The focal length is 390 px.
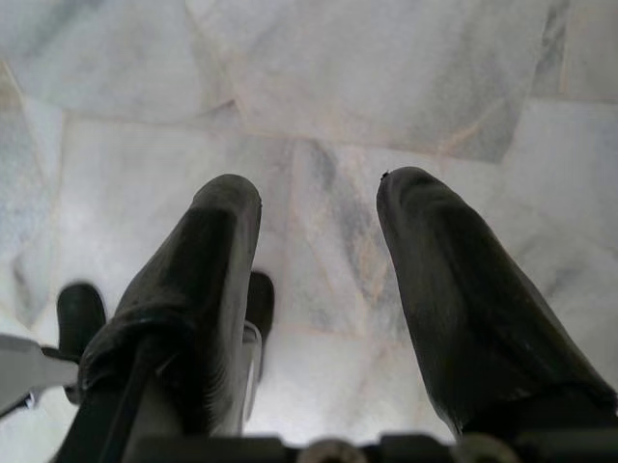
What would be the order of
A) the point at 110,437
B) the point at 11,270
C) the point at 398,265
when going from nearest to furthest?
the point at 110,437
the point at 398,265
the point at 11,270

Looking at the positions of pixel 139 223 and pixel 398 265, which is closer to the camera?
pixel 398 265

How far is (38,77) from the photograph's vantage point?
0.629 metres

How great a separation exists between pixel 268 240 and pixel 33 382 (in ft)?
1.143

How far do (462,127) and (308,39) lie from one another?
0.969 ft

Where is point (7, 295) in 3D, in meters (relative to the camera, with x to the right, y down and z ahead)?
(-0.483, 0.113, 0.621)

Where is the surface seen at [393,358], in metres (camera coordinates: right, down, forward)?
(0.140, 0.215, 0.625)

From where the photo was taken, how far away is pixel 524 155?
0.650 m

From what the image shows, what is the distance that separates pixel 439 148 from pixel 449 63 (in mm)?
147

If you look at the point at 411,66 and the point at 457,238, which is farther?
the point at 411,66

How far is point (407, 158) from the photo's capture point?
0.637 metres

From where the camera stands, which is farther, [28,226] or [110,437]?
[28,226]

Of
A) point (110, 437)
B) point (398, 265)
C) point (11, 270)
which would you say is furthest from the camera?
point (11, 270)

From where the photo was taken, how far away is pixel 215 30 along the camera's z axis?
2.088ft

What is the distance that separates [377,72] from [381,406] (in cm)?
54.8

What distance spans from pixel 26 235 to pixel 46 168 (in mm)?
114

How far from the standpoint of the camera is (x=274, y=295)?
2.059 feet

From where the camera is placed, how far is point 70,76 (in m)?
0.629

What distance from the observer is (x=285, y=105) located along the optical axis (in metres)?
0.634

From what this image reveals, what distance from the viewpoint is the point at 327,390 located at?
62.4 centimetres

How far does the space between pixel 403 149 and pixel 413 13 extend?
0.235 metres

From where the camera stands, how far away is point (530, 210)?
647mm

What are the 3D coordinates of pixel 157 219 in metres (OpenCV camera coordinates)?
(-0.241, -0.010, 0.625)
